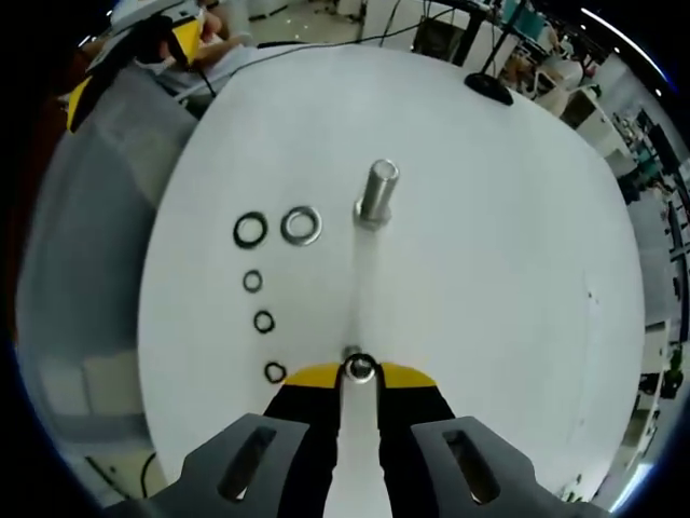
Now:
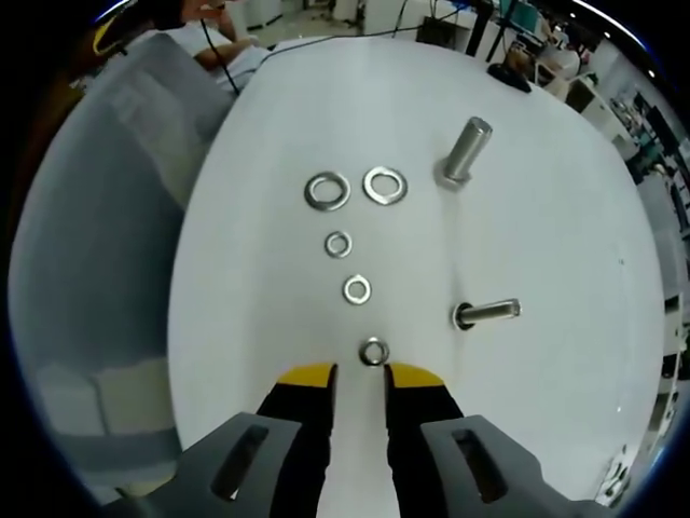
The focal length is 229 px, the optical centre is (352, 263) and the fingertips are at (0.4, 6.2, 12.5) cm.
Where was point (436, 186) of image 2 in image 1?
[353, 225]
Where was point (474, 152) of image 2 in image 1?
[386, 196]
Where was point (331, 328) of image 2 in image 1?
[244, 349]
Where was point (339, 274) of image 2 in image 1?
[252, 307]
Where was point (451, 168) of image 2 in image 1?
[367, 210]
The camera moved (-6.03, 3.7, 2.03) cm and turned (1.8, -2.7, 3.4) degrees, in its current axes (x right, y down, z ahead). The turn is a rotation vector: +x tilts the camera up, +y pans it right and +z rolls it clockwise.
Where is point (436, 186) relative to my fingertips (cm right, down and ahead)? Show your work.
Match in image 1: (353, 225)
Lens distortion: too large to triangulate
Depth: about 17.1 cm
Right of the camera: about 6.8 cm
Down from the camera: about -6.4 cm
Offset = (right, down, depth) - fingertips = (6.8, -6.4, 17.1) - (0.4, 6.2, 12.5) = (6.4, -12.6, 4.6) cm
Would the fingertips close on that exact spot? no
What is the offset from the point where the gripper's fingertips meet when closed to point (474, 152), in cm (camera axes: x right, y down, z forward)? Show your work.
Match in image 1: (386, 196)
Lens distortion: too large to triangulate
Depth: about 13.2 cm
Right of the camera: about 8.7 cm
Down from the camera: about -7.9 cm
Offset = (right, down, depth) - fingertips = (8.7, -7.9, 13.2) - (0.4, 6.2, 12.5) = (8.3, -14.1, 0.7) cm
Would the fingertips close on that exact spot? no
